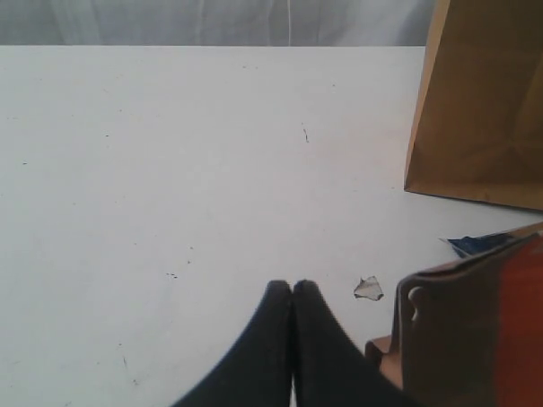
How far does the TCP still need to travel forward to reach the level of the pouch seen at (485, 341)?
Answer: Approx. 1.2 centimeters
Lining up with the pouch seen at (485, 341) — what's the left/right and up/down move for the gripper?
Answer: 6.0 centimeters right / 1.9 centimeters down
